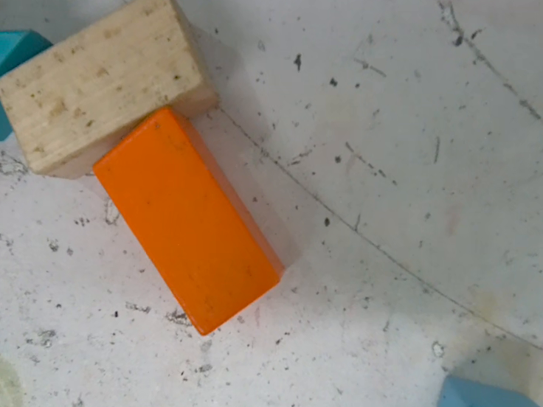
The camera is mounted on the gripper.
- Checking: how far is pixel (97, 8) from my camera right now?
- 18.2 cm
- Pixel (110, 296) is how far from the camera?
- 17.9 cm
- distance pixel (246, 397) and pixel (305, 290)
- 4.3 cm
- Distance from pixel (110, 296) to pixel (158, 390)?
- 3.7 cm
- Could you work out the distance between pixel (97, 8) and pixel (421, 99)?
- 11.6 cm
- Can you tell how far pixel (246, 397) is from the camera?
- 17.4 cm
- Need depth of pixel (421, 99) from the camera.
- 17.3 cm
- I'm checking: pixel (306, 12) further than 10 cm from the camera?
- Yes
